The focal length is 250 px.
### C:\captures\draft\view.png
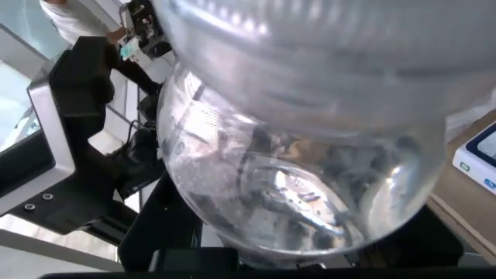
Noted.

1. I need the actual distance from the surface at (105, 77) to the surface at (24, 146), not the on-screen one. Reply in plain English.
I get 10.1 cm.
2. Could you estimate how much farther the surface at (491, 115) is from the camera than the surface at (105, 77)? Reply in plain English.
It's 27.5 cm deeper.
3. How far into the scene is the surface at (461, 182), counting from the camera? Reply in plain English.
48.7 cm.
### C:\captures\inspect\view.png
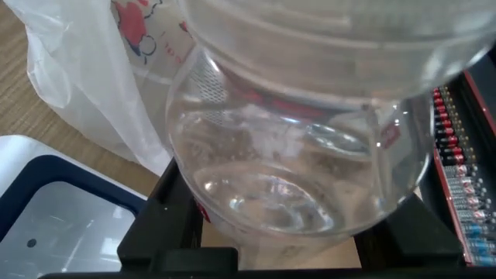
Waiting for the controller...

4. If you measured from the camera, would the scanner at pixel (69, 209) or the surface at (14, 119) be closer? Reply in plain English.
That's the scanner at pixel (69, 209).
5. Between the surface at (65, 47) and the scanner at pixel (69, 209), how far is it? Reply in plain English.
roughly 8.6 cm
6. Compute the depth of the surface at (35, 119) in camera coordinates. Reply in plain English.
The surface at (35, 119) sits about 18.2 cm away.
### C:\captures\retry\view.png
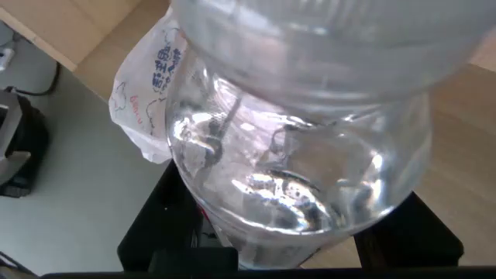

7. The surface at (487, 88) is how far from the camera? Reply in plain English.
43.9 cm or so.
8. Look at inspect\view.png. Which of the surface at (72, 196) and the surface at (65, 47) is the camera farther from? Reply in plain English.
The surface at (72, 196).
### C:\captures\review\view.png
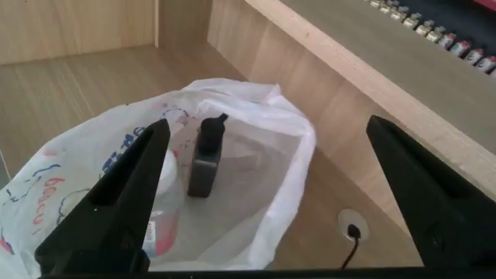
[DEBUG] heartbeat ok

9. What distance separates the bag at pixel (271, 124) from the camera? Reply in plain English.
The camera is 33.4 cm from the bag at pixel (271, 124).
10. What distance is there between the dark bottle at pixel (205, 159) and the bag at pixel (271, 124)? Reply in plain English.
That's roughly 9.8 cm.
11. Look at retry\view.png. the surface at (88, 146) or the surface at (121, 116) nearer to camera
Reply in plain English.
Looks like the surface at (121, 116).
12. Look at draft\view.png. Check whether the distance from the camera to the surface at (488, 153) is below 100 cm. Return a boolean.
true
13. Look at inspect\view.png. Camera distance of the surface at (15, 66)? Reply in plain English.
About 18.0 cm.
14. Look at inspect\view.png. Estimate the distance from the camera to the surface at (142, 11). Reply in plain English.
About 29.1 cm.
